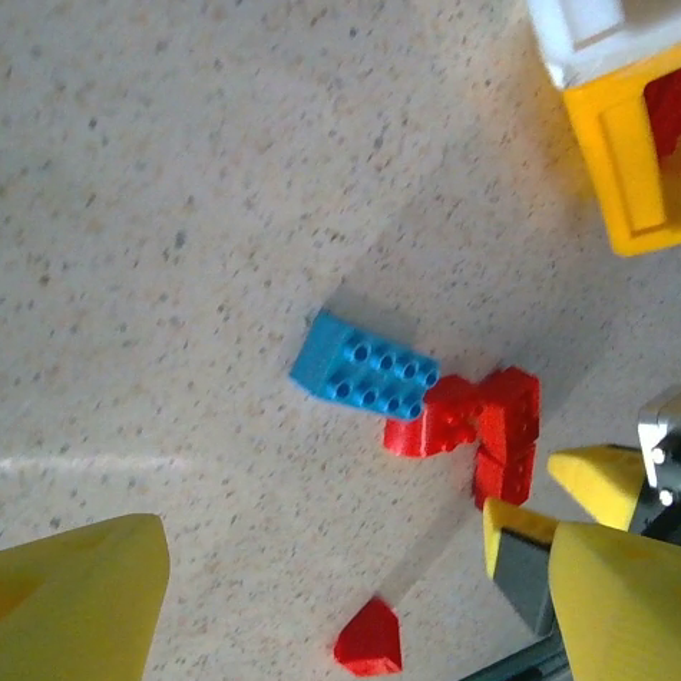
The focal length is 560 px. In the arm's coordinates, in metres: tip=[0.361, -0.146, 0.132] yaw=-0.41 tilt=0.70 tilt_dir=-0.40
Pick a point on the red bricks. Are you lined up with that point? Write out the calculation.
Red bricks: pixel (472, 423)
Spot straight below the gripper: (116, 322)
Offset right in the picture ~ 0.157 m
Offset up in the picture ~ -0.095 m
Picture right, in the arm's axes = (cos(yaw), sin(yaw)) = (cos(-0.41), sin(-0.41)) = (0.917, -0.399)
Picture up, in the arm's axes = (-sin(yaw), cos(yaw)) = (0.399, 0.917)
Move = offset right * picture right + offset up * picture up = 0.157 * (0.917, -0.399) + (-0.095) * (0.399, 0.917) = (0.106, -0.150) m
New position = tip + move = (0.361, -0.146) + (0.106, -0.150) = (0.467, -0.296) m
Distance to move = sqrt(0.106**2 + (-0.150)**2) = 0.184 m
Lined up (within 0.02 m)? 0.184 >= 0.02, so no
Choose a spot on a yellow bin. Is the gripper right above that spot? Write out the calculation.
Yellow bin: pixel (673, 158)
Spot straight below the gripper: (116, 322)
Offset right in the picture ~ 0.291 m
Offset up in the picture ~ 0.025 m
Picture right, in the arm's axes = (cos(yaw), sin(yaw)) = (cos(-0.41), sin(-0.41)) = (0.917, -0.399)
Picture up, in the arm's axes = (-sin(yaw), cos(yaw)) = (0.399, 0.917)
Move = offset right * picture right + offset up * picture up = 0.291 * (0.917, -0.399) + 0.025 * (0.399, 0.917) = (0.277, -0.093) m
New position = tip + move = (0.361, -0.146) + (0.277, -0.093) = (0.638, -0.239) m
Distance to move = sqrt(0.277**2 + (-0.093)**2) = 0.292 m
Lined up (within 0.02 m)? 0.292 >= 0.02, so no
